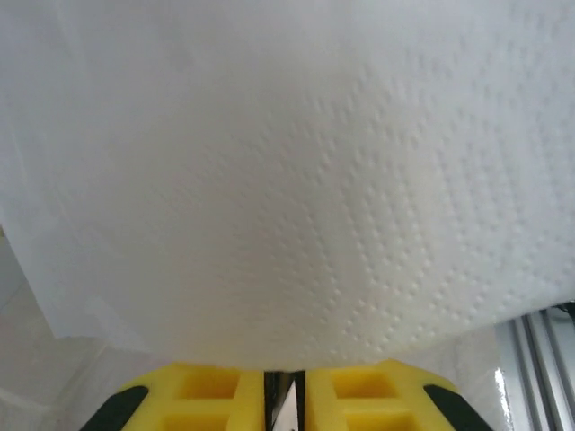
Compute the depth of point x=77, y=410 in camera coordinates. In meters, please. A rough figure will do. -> 0.42 m
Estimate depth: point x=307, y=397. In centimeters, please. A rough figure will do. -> 6 cm
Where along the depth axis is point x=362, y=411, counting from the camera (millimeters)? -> 59 mm
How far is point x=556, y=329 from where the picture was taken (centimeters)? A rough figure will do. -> 40 cm
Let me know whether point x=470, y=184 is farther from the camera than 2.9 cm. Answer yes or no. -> yes
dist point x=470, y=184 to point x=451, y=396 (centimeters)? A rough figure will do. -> 4 cm
